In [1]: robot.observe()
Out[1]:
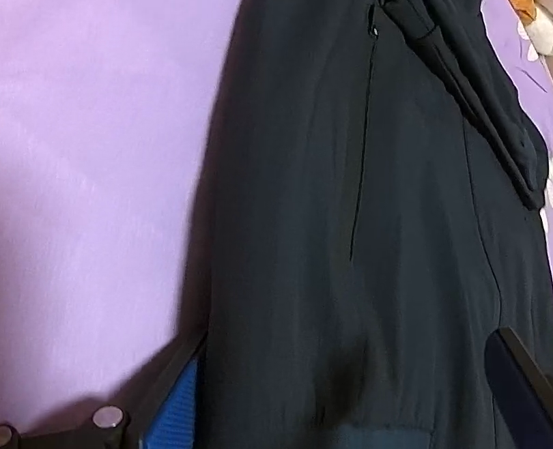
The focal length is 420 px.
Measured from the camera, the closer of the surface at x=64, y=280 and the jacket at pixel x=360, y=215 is the surface at x=64, y=280.
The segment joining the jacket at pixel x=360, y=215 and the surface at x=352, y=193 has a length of 0.010 meters.
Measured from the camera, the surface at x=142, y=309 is 0.103 meters away.
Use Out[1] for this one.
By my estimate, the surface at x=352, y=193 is 0.169 meters from the camera.
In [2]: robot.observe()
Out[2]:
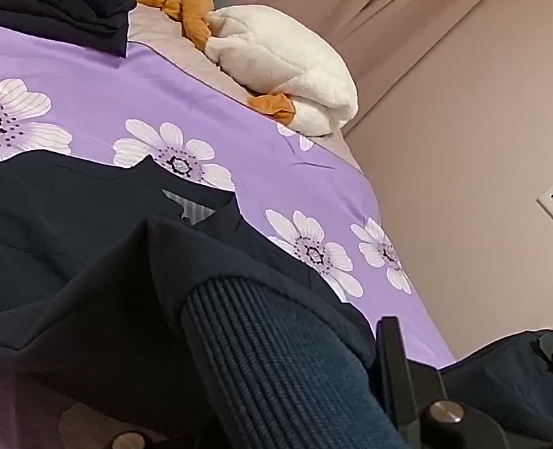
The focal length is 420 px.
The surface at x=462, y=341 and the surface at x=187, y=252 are 1.292 meters apart.
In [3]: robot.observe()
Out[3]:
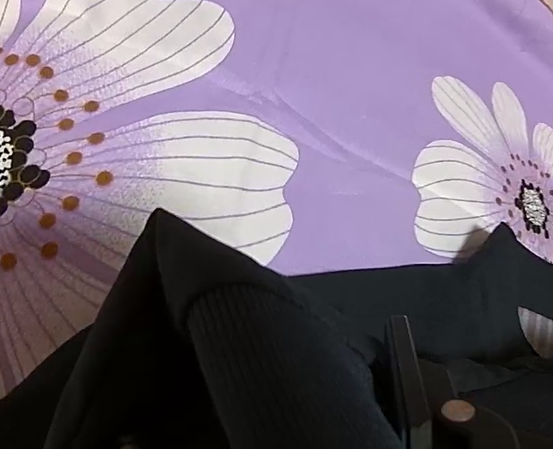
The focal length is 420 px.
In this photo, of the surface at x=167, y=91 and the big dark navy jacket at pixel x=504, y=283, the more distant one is the big dark navy jacket at pixel x=504, y=283.
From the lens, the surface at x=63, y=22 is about 0.145 meters away.
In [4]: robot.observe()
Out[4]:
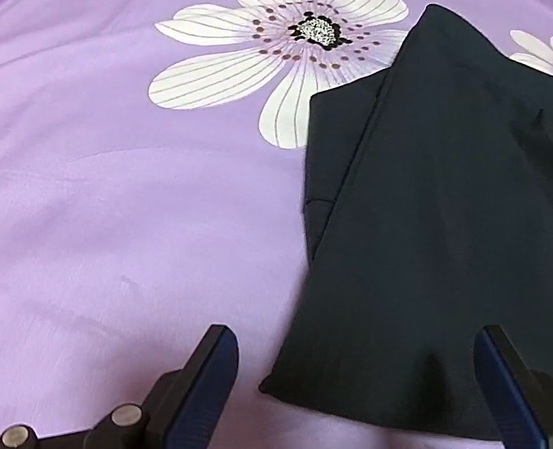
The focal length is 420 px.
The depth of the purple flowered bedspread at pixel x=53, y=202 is 0.191 meters.
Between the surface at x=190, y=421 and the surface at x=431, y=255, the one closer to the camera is the surface at x=190, y=421.
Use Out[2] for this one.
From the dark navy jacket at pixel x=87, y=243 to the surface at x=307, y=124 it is 0.753 meters.
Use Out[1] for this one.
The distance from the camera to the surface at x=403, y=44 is 0.270 meters.
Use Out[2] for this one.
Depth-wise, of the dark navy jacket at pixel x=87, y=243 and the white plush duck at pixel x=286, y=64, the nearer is the dark navy jacket.
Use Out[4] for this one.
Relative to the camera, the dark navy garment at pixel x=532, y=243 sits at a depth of 0.197 meters.
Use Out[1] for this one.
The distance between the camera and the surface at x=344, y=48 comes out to 0.194 meters.
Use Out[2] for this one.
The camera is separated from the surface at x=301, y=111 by 1.023 meters.
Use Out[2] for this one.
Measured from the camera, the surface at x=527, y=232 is 1.130 meters away.
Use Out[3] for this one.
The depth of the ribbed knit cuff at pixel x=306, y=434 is 0.060 meters.
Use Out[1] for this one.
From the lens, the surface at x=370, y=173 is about 0.184 meters away.
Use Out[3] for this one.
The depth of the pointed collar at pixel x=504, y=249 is 0.202 meters.
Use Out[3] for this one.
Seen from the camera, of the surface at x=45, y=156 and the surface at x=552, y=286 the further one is the surface at x=552, y=286.
